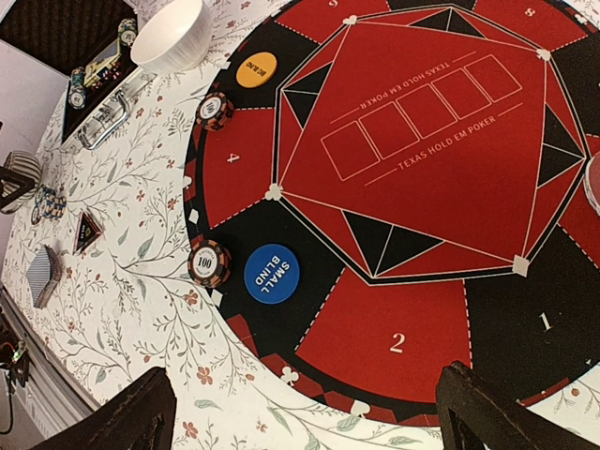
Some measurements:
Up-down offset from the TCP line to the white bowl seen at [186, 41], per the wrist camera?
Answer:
Up by 0.143 m
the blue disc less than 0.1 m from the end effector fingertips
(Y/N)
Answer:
N
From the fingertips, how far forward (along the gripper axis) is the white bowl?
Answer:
0.301 m
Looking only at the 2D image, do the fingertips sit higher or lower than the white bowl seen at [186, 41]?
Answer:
Lower
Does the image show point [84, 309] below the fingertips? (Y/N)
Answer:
N
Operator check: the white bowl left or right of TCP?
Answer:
Left
